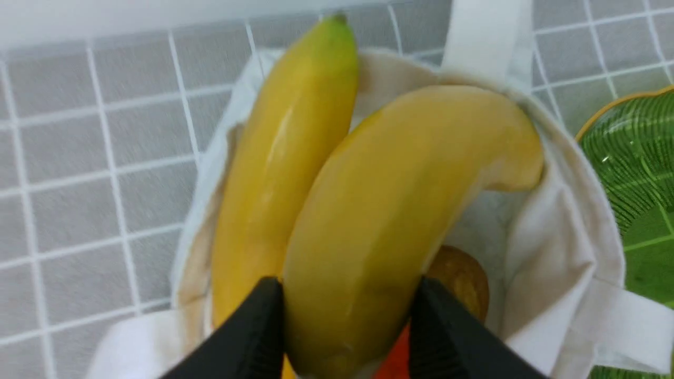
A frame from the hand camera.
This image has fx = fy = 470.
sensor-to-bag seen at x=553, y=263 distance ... 22.5 cm
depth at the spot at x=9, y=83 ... 29.9 cm
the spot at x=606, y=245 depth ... 21.3 cm
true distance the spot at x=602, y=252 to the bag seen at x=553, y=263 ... 2.1 cm
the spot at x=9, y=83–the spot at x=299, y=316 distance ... 29.7 cm
